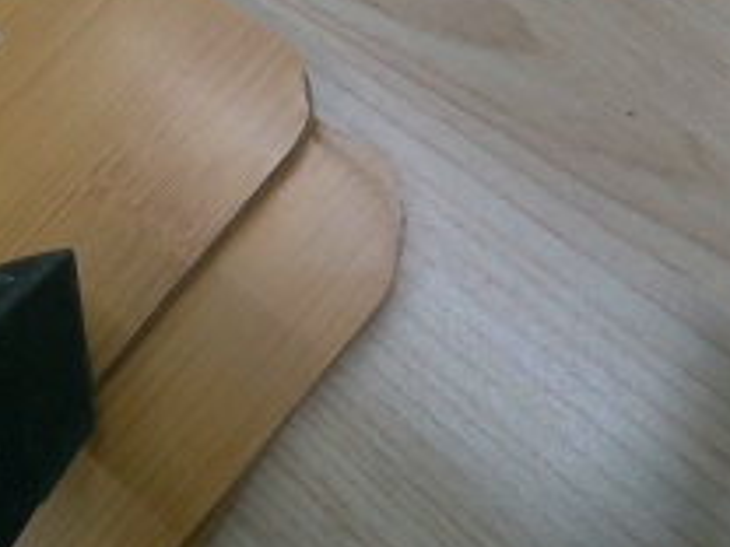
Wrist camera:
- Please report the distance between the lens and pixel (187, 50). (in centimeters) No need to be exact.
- 11 centimeters.
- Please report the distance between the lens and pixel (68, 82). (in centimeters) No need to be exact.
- 11 centimeters.
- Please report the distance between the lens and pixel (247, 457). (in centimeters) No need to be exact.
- 10 centimeters.
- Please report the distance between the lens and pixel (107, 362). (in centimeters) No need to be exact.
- 10 centimeters.
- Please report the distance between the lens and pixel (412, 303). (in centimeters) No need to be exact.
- 11 centimeters.
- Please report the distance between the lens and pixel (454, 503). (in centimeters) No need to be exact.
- 10 centimeters.
